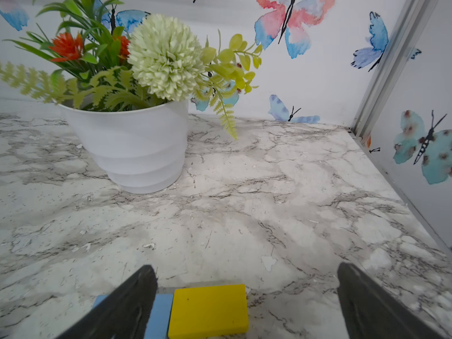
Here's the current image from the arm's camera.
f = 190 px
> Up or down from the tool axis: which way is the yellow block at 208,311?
down
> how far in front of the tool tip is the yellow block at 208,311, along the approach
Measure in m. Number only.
0.024
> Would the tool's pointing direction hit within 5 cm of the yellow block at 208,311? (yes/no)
No.
